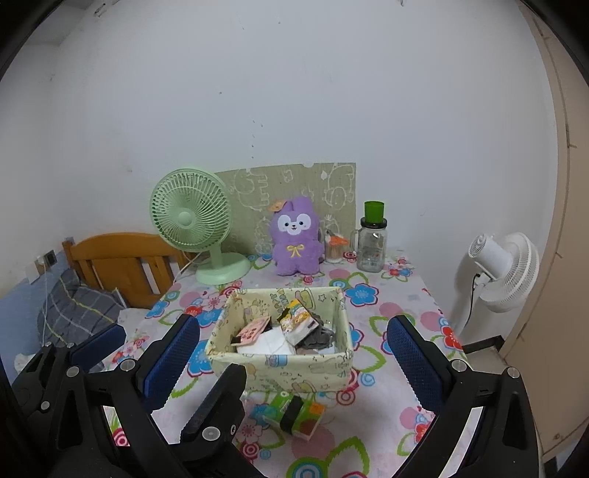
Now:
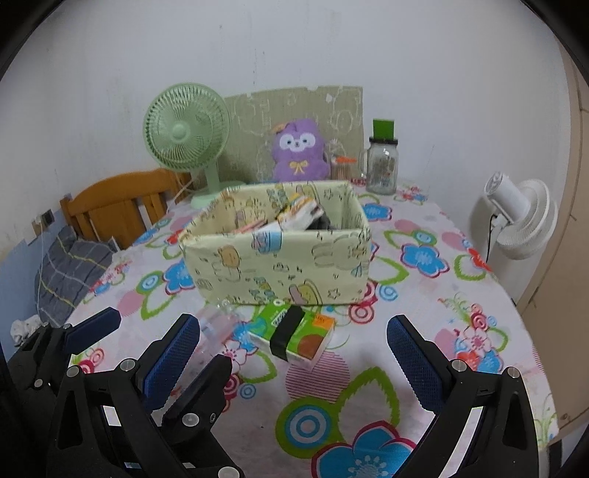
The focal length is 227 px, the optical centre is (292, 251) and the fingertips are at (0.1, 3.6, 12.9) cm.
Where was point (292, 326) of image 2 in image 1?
[295, 413]
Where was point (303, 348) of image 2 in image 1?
[303, 428]
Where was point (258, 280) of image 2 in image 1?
[269, 380]
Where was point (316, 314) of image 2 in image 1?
[312, 402]
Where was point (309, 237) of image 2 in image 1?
[307, 360]
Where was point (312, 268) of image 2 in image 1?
[309, 374]
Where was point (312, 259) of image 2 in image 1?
[309, 370]
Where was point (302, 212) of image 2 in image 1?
[301, 327]
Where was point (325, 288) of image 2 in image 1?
[318, 384]
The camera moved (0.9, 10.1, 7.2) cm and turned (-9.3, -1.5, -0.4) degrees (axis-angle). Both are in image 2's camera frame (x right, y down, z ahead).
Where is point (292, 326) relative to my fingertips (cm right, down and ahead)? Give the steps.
Match in image 1: (295, 413)
Lens distortion: too large to triangulate
Depth ~ 20.4 cm
Right of the camera ~ -0.1 cm
Down from the camera ~ 7.0 cm
From the fingertips = (right, down, depth) - fingertips = (-0.1, 7.0, 20.4) - (0.1, 3.6, 12.9) = (-0.2, 3.4, 7.5) cm
Is that point where the fingertips would close? no
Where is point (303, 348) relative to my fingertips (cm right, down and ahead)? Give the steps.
Match in image 1: (303, 428)
Lens distortion: too large to triangulate
Depth ~ 18.1 cm
Right of the camera ~ 0.9 cm
Down from the camera ~ 8.3 cm
From the fingertips = (right, down, depth) - fingertips = (0.9, 8.3, 18.1) - (0.1, 3.6, 12.9) = (0.8, 4.7, 5.2) cm
Is that point where the fingertips would close? no
